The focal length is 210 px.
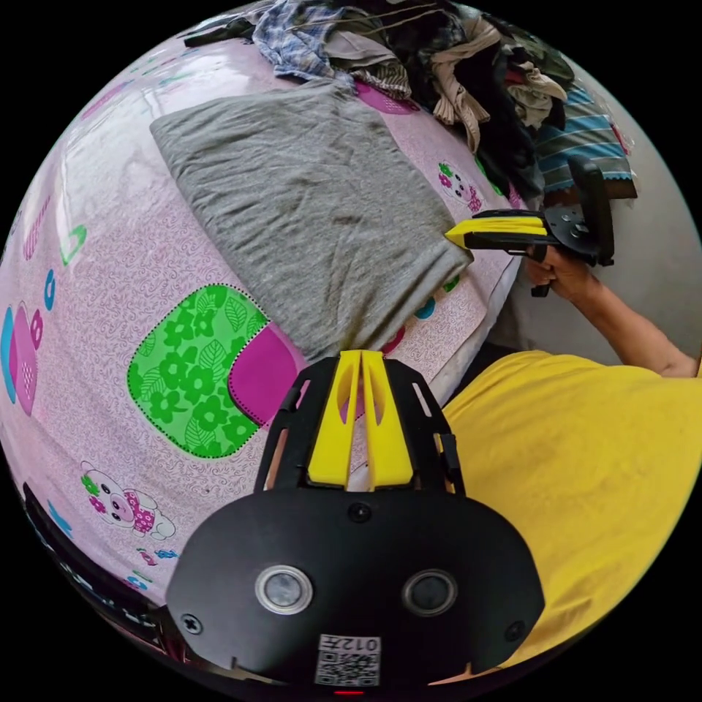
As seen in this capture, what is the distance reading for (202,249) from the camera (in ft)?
0.50

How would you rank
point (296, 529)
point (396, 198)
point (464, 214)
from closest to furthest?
point (296, 529) < point (396, 198) < point (464, 214)

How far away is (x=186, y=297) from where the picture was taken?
153mm

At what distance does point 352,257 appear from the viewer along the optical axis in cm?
20.7

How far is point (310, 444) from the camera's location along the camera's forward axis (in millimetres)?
71

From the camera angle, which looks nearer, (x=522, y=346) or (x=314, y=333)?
(x=314, y=333)

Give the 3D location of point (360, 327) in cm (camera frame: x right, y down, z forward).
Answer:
(0.8, -3.2, 21.3)

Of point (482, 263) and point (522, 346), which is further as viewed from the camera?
point (522, 346)

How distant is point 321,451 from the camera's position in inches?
2.73

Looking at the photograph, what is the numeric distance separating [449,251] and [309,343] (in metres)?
0.23

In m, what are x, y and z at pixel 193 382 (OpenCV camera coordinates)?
(-0.151, 0.023, 0.161)

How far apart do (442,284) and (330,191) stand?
18.9 centimetres

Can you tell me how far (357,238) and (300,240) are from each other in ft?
0.22

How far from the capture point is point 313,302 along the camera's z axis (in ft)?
0.62

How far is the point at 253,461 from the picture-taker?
188mm

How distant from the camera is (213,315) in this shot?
0.545ft

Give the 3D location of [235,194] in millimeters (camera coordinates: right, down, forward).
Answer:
(-115, -161, 145)

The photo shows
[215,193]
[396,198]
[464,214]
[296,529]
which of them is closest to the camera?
[296,529]

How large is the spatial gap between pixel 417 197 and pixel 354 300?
0.615ft

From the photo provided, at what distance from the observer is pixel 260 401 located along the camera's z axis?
0.630ft

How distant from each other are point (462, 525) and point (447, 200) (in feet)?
1.43

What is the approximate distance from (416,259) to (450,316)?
0.11 meters
